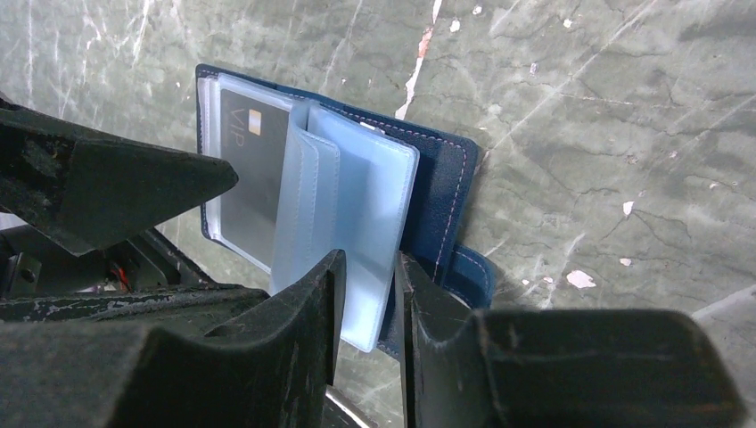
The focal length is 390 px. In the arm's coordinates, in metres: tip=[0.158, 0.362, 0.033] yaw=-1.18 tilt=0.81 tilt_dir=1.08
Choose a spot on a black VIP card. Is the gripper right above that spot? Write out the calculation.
Black VIP card: pixel (253, 120)
Spot straight below the gripper: (382, 253)
Gap right in the picture ≈ -0.075 m
Gap up in the picture ≈ 0.051 m
Picture right, in the arm's axes = (cos(yaw), sin(yaw)) = (cos(-1.18), sin(-1.18)) = (0.381, -0.925)
Picture up, in the arm's axes = (-sin(yaw), cos(yaw)) = (0.925, 0.381)
Move = gap right × picture right + gap up × picture up = -0.075 × (0.381, -0.925) + 0.051 × (0.925, 0.381) = (0.019, 0.089) m
New position = tip + move = (0.158, 0.362) + (0.019, 0.089) = (0.177, 0.451) m
Distance to move = √(0.019² + 0.089²) = 0.091 m
Lined up (within 0.02 m)? 0.091 ≥ 0.02, so no
